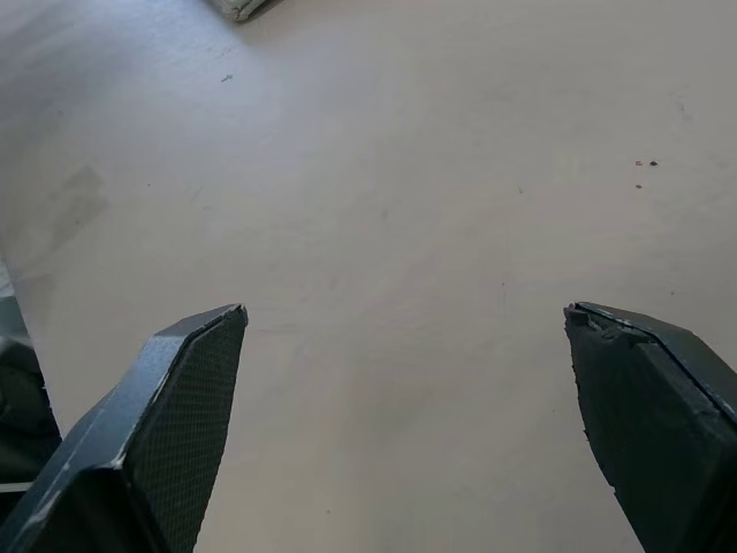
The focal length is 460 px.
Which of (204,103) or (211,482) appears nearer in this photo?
(211,482)

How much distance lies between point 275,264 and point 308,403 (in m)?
0.069

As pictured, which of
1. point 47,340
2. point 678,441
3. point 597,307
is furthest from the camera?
point 47,340

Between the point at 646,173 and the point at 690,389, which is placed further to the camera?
the point at 646,173

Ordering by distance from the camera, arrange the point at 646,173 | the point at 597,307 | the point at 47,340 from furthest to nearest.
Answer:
the point at 47,340
the point at 646,173
the point at 597,307

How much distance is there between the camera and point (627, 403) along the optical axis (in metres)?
0.074

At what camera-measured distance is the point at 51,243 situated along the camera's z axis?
0.902 ft

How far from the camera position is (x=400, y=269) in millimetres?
176

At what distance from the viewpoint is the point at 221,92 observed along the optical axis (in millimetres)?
304

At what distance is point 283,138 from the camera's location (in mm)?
249

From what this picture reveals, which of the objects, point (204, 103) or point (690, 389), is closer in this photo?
point (690, 389)

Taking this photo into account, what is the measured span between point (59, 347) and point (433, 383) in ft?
0.624

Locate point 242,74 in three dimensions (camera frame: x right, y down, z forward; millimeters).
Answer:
(-81, -138, 308)

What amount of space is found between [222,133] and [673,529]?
27.6 cm

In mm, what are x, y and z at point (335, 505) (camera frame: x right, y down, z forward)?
(-7, 63, 125)

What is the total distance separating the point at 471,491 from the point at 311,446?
0.052 meters

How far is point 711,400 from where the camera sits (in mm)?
61

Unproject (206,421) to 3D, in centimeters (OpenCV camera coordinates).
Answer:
(-2.6, 2.5, 7.7)

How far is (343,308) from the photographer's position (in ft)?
0.569

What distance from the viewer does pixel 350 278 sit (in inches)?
7.11

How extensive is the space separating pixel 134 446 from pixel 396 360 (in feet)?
0.346

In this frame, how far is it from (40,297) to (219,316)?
222mm

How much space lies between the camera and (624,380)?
0.248ft
